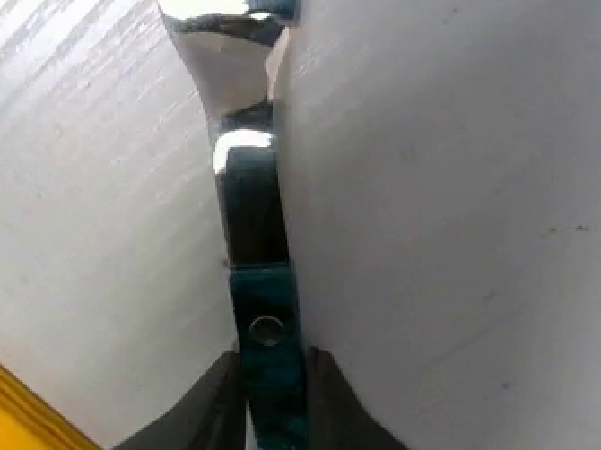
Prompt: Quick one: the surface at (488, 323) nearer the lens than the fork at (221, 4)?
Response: No

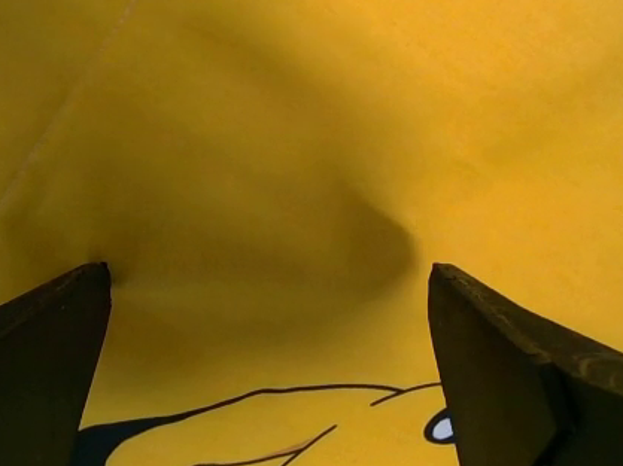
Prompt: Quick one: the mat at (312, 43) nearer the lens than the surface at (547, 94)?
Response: Yes

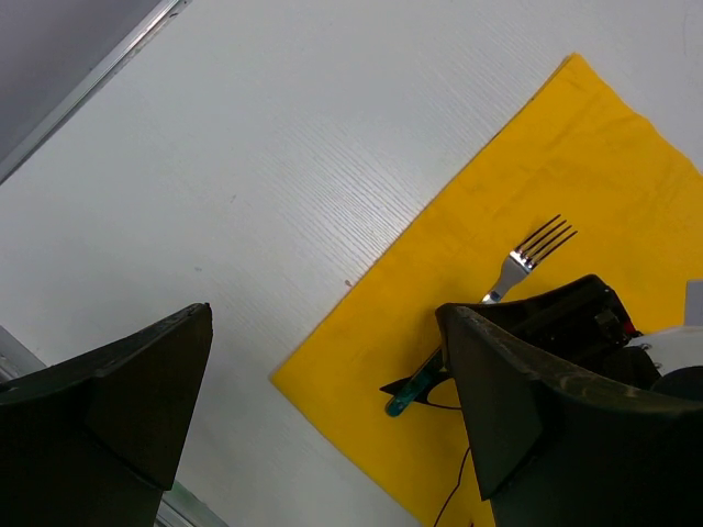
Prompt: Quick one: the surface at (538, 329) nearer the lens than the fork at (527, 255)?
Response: Yes

